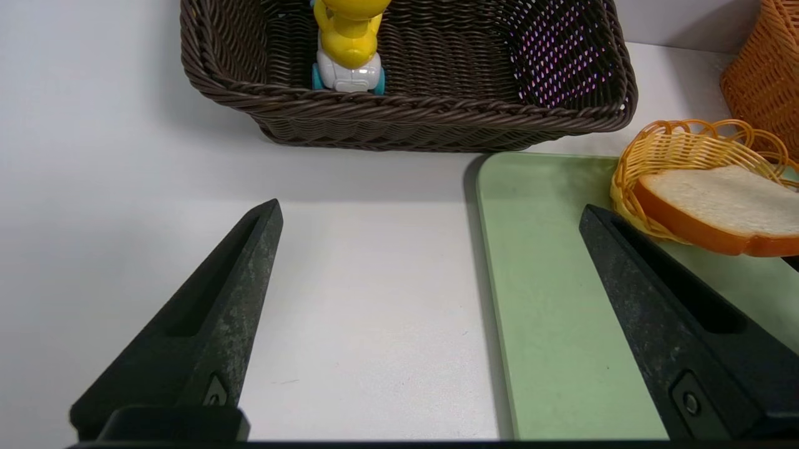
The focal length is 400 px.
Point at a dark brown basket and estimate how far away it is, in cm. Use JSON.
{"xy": [509, 69], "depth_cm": 39.0}
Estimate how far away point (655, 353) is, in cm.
8.7
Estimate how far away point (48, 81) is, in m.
0.31
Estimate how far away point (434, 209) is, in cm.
33.0
